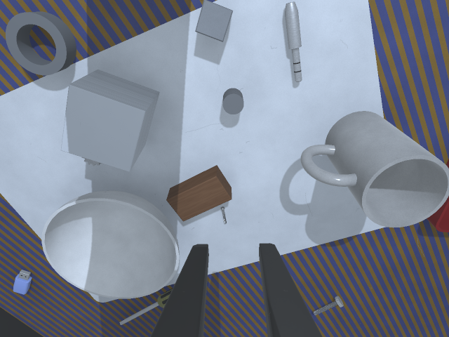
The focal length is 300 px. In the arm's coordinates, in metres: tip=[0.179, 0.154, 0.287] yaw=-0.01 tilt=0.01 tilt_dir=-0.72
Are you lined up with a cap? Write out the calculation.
Cap: at (233, 101)
Going straight down, the gripper lands at: (229, 114)
Error right in the image ~ 0.004 m
Error up in the image ~ 0.019 m
Image right, in the arm's axes = (cos(yaw), sin(yaw)) = (cos(-0.01), sin(-0.01)) = (1.000, -0.010)
Image up, in the arm's axes = (-sin(yaw), cos(yaw)) = (0.010, 1.000)
Move = error right * image right + error up * image up = 0.004 * (1.000, -0.010) + 0.019 * (0.010, 1.000) = (0.004, 0.019) m
New position = tip + move = (0.179, 0.154) + (0.004, 0.019) = (0.183, 0.173) m
Length of the move = sqrt(0.004**2 + 0.019**2) = 0.019 m
Lined up (within 0.02 m)? 0.019 < 0.02, so yes
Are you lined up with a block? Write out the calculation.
Block: at (199, 194)
Going straight down, the gripper lands at: (229, 114)
Error right in the image ~ -0.034 m
Error up in the image ~ -0.077 m
Image right, in the arm's axes = (cos(yaw), sin(yaw)) = (cos(-0.01), sin(-0.01)) = (1.000, -0.010)
Image up, in the arm's axes = (-sin(yaw), cos(yaw)) = (0.010, 1.000)
Move = error right * image right + error up * image up = -0.034 * (1.000, -0.010) + (-0.077) * (0.010, 1.000) = (-0.035, -0.077) m
New position = tip + move = (0.179, 0.154) + (-0.035, -0.077) = (0.144, 0.077) m
Length of the move = sqrt((-0.035)**2 + (-0.077)**2) = 0.085 m
Lined up (within 0.02 m)? 0.085 >= 0.02, so no
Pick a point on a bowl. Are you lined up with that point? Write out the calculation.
Bowl: at (111, 245)
Going straight down, the gripper lands at: (229, 114)
Error right in the image ~ -0.152 m
Error up in the image ~ -0.165 m
Image right, in the arm's axes = (cos(yaw), sin(yaw)) = (cos(-0.01), sin(-0.01)) = (1.000, -0.010)
Image up, in the arm's axes = (-sin(yaw), cos(yaw)) = (0.010, 1.000)
Move = error right * image right + error up * image up = -0.152 * (1.000, -0.010) + (-0.165) * (0.010, 1.000) = (-0.154, -0.163) m
New position = tip + move = (0.179, 0.154) + (-0.154, -0.163) = (0.025, -0.009) m
Length of the move = sqrt((-0.154)**2 + (-0.163)**2) = 0.224 m
Lined up (within 0.02 m)? 0.224 >= 0.02, so no
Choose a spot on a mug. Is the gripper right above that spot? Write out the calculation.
Mug: at (370, 154)
Going straight down, the gripper lands at: (229, 114)
Error right in the image ~ 0.109 m
Error up in the image ~ -0.010 m
Image right, in the arm's axes = (cos(yaw), sin(yaw)) = (cos(-0.01), sin(-0.01)) = (1.000, -0.010)
Image up, in the arm's axes = (-sin(yaw), cos(yaw)) = (0.010, 1.000)
Move = error right * image right + error up * image up = 0.109 * (1.000, -0.010) + (-0.010) * (0.010, 1.000) = (0.109, -0.011) m
New position = tip + move = (0.179, 0.154) + (0.109, -0.011) = (0.288, 0.143) m
Length of the move = sqrt(0.109**2 + (-0.011)**2) = 0.110 m
Lined up (within 0.02 m)? 0.110 >= 0.02, so no
